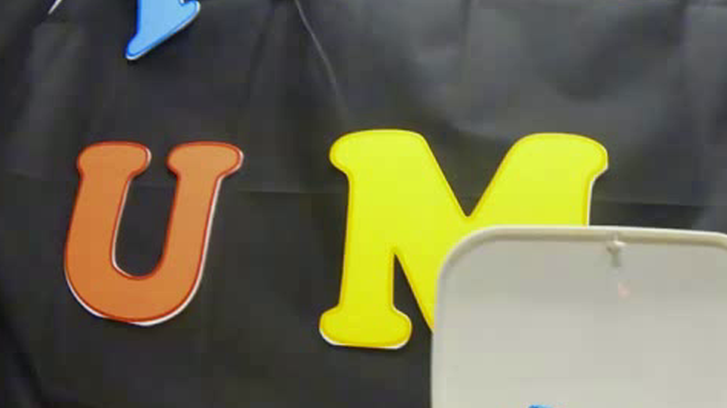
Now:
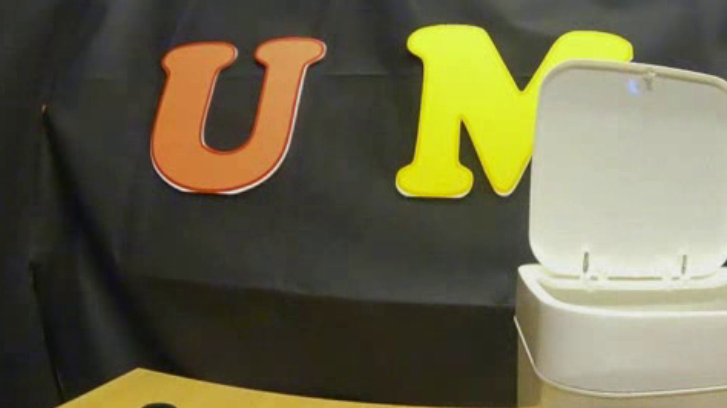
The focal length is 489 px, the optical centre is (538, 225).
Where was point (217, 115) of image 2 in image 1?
[127, 232]
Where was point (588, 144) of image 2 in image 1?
[516, 355]
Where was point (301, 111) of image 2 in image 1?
[214, 233]
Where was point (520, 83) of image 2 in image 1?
[465, 206]
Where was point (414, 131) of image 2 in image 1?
[340, 264]
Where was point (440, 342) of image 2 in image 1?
out of view
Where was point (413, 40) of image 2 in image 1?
[337, 150]
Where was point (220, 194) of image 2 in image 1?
[133, 324]
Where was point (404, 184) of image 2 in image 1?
[329, 330]
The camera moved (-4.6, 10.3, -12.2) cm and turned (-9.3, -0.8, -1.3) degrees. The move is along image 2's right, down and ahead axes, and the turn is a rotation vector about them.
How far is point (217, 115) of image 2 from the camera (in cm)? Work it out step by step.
Same point in image 1: (127, 232)
Lens distortion: too large to triangulate
Estimated depth ≈ 58.7 cm
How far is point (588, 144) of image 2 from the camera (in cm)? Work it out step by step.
Same point in image 1: (516, 355)
Lens distortion: too large to triangulate
Estimated depth ≈ 36.5 cm
